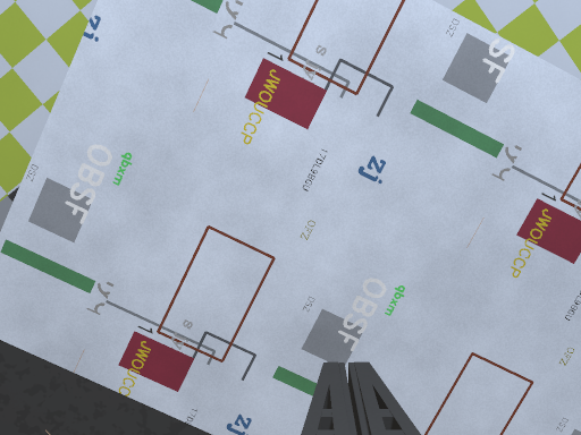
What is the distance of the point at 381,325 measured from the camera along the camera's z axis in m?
0.21

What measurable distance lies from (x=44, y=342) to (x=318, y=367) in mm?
121

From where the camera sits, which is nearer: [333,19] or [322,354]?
[333,19]

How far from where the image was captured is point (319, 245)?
0.21m

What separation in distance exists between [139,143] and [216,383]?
0.363 ft

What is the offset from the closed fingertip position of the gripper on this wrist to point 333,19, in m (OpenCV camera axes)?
(0.002, -0.123, 0.064)

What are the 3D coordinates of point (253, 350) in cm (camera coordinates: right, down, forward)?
(-1.6, 5.9, 21.6)

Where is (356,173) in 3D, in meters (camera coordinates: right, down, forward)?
(0.028, -0.018, 0.205)

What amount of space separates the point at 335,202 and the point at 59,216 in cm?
11.7

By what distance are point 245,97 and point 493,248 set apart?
0.406 ft

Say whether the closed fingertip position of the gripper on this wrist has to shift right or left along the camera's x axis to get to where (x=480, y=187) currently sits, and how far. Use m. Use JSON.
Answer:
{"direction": "right", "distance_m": 0.066}

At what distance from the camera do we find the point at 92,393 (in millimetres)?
218

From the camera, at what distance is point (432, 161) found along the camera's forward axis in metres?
0.20

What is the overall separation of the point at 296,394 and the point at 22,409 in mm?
124

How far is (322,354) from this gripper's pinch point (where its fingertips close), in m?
0.09

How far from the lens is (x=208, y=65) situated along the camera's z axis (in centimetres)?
19.8

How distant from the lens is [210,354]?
216 mm

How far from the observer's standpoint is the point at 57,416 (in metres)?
0.22

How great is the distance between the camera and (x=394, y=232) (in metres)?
0.21

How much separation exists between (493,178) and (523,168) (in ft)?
0.04

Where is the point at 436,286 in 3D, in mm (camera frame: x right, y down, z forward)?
(64, 30, 212)

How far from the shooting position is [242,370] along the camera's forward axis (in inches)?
8.55
